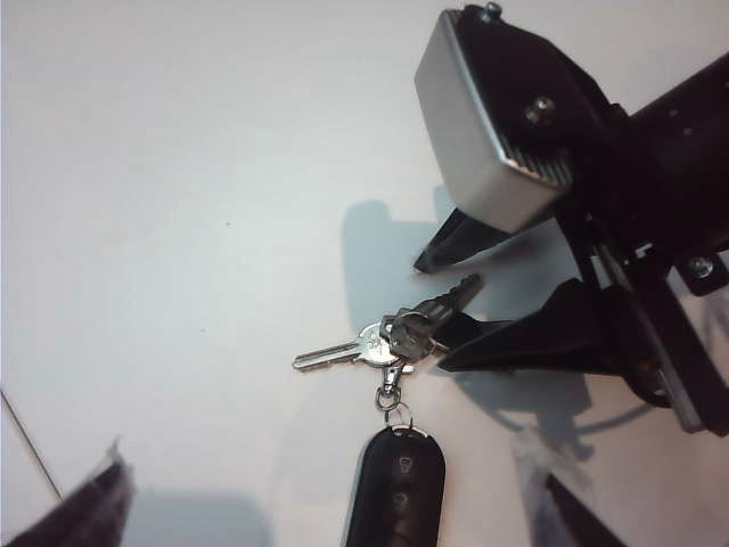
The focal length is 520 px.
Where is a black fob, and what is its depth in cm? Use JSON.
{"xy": [393, 496], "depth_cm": 20.4}
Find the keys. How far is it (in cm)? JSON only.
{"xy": [393, 335], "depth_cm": 24.3}
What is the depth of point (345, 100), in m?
0.315
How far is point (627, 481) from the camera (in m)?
0.234
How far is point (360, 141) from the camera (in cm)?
30.3
